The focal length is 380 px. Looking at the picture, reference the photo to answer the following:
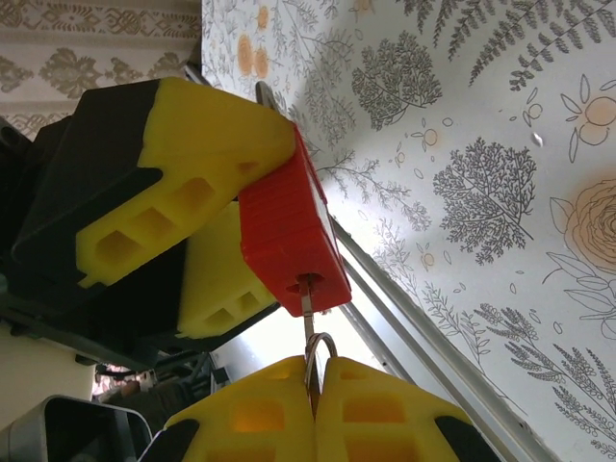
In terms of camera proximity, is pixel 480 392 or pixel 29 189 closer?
pixel 29 189

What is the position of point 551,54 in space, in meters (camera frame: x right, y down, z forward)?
(0.096, -0.070, 0.148)

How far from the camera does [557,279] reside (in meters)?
0.16

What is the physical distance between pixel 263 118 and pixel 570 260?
0.14m

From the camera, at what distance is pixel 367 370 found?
8.1 centimetres

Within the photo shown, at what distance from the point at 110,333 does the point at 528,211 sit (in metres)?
0.18

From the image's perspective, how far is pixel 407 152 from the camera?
0.23m

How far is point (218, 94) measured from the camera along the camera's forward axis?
0.10 meters

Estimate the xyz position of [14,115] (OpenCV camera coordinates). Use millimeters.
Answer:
(-404, -158, 507)

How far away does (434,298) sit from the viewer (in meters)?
0.23

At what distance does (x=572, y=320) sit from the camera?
0.532 ft

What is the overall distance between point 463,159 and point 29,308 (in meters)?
0.19

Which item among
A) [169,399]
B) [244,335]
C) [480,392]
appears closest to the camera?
[480,392]

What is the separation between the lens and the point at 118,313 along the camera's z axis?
130 mm

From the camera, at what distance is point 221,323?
0.453ft

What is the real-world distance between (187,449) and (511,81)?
0.18m

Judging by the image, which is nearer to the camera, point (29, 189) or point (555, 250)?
point (29, 189)
